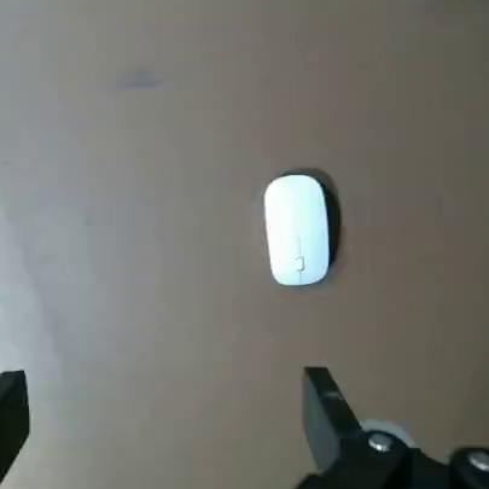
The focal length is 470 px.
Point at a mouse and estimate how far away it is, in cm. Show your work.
Location: (297, 227)
Opposite edges: (293, 174), (301, 286)
Size in the image = √((301 − 293)² + (286 − 174)²) = 112 px
Real size ≈ 11.4 cm
Depth = focal length × real size / size in the image = 470 × 11.4 / 112 = 47.8 cm
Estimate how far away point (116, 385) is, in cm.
52.5
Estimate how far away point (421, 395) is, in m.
0.498
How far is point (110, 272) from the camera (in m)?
0.498
